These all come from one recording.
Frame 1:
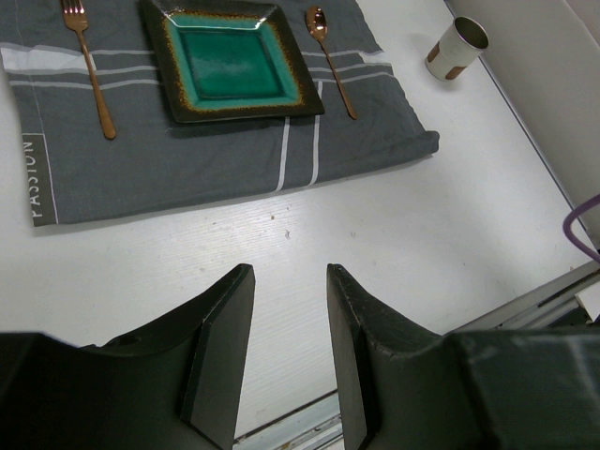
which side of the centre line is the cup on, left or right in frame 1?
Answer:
right
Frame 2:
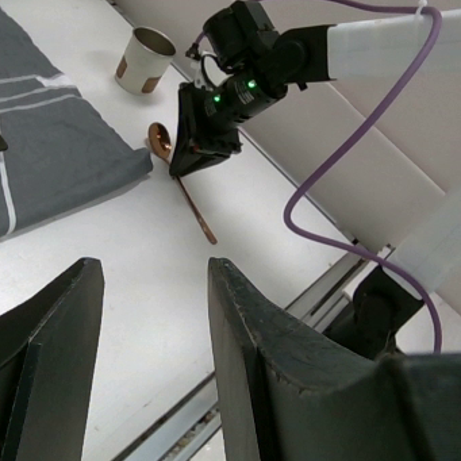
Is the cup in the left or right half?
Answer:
left
